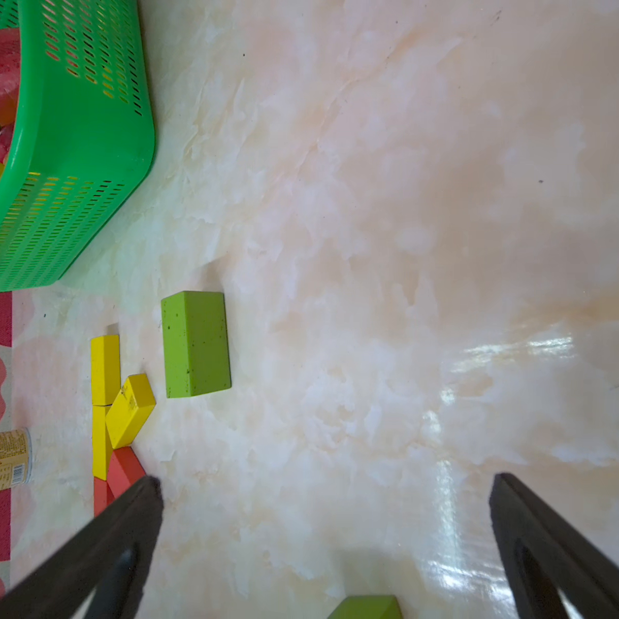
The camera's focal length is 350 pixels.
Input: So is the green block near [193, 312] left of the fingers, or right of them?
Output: left
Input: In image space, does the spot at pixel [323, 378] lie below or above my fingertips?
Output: above
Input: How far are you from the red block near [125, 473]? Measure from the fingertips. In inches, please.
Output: 10.5
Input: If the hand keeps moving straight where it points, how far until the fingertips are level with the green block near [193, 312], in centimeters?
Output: 13.0
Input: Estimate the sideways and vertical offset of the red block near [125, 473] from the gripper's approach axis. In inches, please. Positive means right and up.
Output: (-6.5, -6.4)
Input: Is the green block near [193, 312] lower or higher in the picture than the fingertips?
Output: higher
